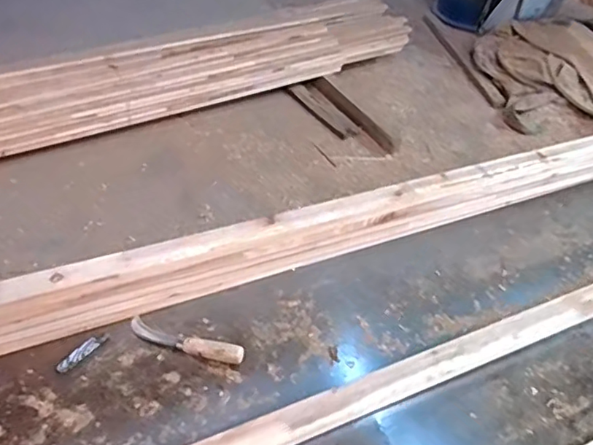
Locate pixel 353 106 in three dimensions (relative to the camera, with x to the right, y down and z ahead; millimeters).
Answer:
(282, -573, 2745)

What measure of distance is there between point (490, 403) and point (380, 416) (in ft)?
0.504

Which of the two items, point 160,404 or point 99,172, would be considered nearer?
point 160,404

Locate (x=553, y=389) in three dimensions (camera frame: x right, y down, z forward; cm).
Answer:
(36.4, 23.6, 78.5)

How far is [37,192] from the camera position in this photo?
7.051ft

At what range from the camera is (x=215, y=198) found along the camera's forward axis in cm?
218.9

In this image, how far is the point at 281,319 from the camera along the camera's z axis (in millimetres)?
841

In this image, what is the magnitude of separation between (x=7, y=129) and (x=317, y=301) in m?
1.858

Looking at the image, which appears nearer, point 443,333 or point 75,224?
point 443,333

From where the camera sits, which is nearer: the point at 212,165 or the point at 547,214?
the point at 547,214

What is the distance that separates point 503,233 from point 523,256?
0.065 meters

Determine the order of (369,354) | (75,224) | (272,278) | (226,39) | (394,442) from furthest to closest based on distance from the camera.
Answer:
(226,39) → (75,224) → (272,278) → (369,354) → (394,442)

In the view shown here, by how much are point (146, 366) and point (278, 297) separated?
222 mm

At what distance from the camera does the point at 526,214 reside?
108.3 centimetres

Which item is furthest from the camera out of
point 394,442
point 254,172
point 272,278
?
point 254,172

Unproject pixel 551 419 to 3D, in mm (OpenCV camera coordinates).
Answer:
(344, 266, 749)

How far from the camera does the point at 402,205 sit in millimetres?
933

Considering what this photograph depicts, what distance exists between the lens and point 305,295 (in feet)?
2.904

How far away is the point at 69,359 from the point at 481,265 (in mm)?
675

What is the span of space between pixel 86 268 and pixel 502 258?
691 millimetres

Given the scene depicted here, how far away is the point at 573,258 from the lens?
993 millimetres

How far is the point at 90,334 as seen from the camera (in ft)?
2.647

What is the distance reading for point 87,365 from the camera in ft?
2.511
